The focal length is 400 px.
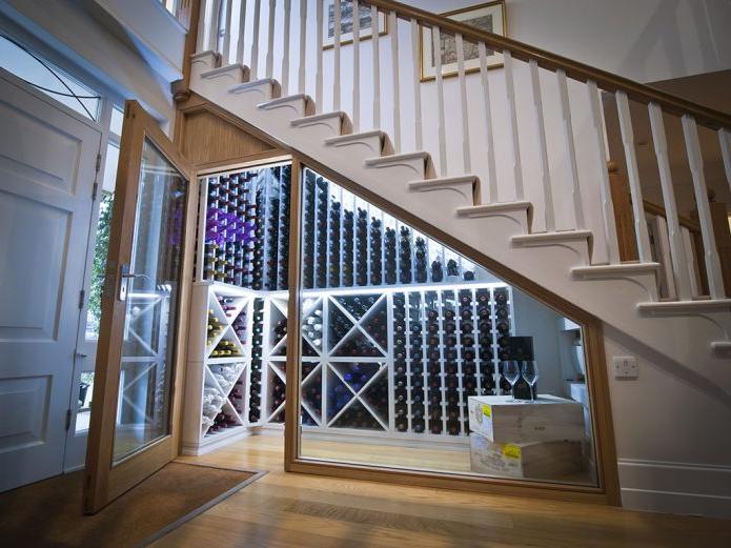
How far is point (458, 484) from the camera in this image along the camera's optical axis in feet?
6.73

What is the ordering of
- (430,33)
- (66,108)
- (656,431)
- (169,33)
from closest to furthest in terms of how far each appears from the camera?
(656,431) < (66,108) < (169,33) < (430,33)

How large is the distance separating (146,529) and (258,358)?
1980 millimetres

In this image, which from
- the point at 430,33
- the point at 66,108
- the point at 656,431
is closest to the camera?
the point at 656,431

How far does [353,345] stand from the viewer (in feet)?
9.05

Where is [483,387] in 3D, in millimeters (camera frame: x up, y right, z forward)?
(-731, 758, 2576)

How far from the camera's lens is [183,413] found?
2721 millimetres

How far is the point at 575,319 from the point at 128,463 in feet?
7.68

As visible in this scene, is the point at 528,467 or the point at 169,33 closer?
the point at 528,467

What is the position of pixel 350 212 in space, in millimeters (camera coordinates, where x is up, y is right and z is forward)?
(430, -104, 2822)

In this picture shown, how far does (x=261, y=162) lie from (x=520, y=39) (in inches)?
89.5

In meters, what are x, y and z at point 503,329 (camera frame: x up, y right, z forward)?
(-0.35, 0.87, 2.53)

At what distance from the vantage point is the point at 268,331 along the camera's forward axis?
3590mm

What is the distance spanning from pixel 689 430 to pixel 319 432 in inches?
76.1

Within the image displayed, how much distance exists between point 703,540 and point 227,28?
3828 mm

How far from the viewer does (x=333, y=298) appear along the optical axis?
2.79 meters

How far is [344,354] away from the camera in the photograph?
2744 millimetres

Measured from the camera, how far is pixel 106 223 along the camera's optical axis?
2.71 meters

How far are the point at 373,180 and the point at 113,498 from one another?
6.66 feet

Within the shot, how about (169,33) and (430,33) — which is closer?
(169,33)

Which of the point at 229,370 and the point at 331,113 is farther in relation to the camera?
the point at 229,370

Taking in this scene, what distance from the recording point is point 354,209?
111 inches

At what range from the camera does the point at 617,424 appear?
1846 millimetres
